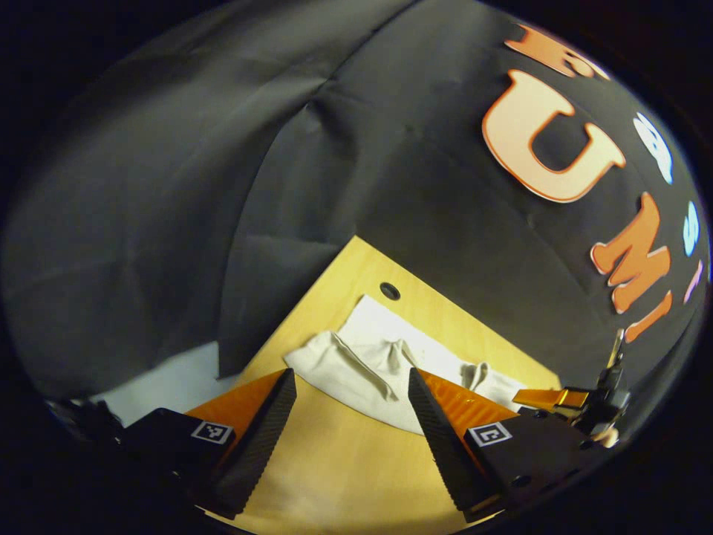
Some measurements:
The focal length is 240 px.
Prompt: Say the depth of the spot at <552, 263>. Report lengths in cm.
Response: 43.3 centimeters.

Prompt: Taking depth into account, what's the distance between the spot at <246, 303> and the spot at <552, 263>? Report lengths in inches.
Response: 31.2 inches.

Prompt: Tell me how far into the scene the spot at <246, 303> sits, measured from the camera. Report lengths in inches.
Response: 22.6 inches.

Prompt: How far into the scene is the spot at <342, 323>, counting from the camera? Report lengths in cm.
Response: 38.1 centimeters.

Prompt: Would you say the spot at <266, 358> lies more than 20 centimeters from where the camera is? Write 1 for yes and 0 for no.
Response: 1

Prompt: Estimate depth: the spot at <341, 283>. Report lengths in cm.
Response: 45.1 centimeters.

